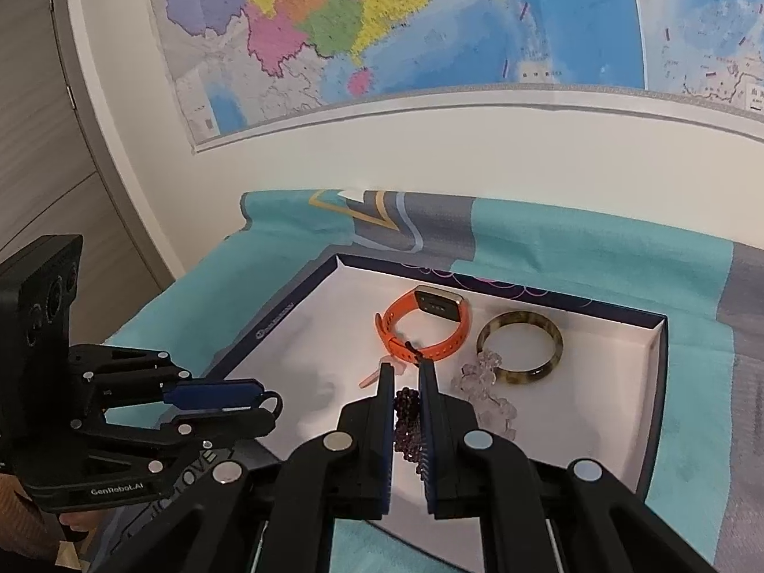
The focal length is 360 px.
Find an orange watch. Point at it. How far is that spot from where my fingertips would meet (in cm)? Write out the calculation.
Where the fingertips would meet: at (406, 383), depth ≈ 12.9 cm
Orange watch: at (445, 304), depth ≈ 27.3 cm
Ahead = object depth − fingertip depth = 27.3 − 12.9 = 14.4 cm
Right of the fingertips ≈ 3.1 cm
Down from the fingertips ≈ -2.2 cm
Distance = √(ahead² + right² + down²) = √(14.4² + 3.1² + (-2.2)²) = 14.9 cm
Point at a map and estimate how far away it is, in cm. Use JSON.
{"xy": [293, 2], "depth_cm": 29.7}
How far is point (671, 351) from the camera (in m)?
0.20
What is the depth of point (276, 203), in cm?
52.0
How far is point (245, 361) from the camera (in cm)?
27.4
